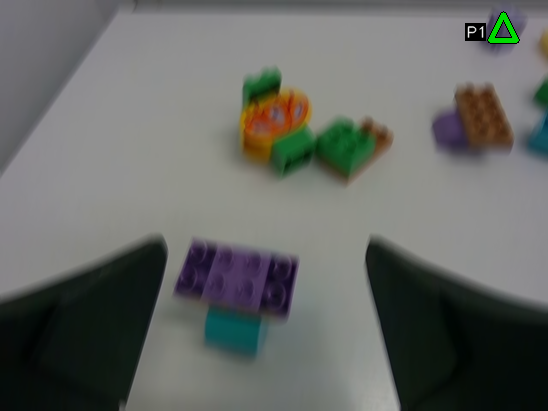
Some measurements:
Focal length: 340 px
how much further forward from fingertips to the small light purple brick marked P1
29.1 centimeters
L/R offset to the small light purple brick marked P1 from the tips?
Right: 24.9 centimeters
